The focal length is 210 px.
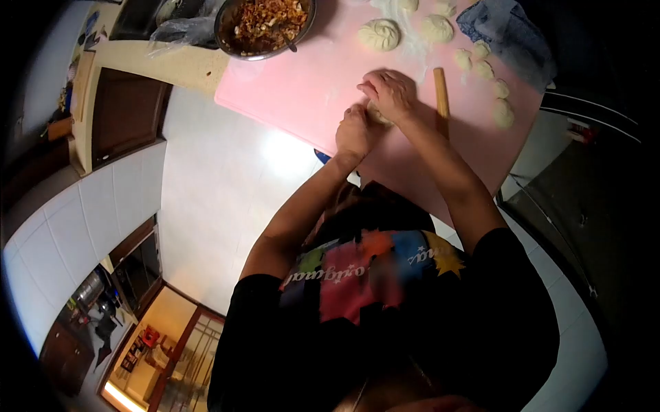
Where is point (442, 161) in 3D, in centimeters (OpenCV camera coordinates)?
(20.3, -7.8, 32.0)

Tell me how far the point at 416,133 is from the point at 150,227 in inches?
97.78

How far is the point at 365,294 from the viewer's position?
20.0 centimetres

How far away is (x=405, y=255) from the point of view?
8.88 inches

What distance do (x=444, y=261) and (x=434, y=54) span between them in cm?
46.2

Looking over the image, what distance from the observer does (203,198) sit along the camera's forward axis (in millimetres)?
1486

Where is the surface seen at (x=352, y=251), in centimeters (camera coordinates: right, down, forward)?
(3.4, 5.5, 25.5)

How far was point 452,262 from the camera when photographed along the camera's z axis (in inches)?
7.68

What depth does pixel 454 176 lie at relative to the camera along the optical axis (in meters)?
0.304

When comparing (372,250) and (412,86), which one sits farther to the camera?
(412,86)

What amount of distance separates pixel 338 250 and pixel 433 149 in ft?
0.819

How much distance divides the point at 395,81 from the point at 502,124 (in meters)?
0.379

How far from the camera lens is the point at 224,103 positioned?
43.8cm

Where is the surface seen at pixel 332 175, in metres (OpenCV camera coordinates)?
(0.012, -0.051, 0.352)

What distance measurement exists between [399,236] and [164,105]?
1.748 metres

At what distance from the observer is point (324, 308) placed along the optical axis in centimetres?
19.5

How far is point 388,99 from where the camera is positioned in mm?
363

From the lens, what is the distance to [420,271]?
7.83 inches

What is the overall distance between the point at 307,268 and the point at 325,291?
44mm
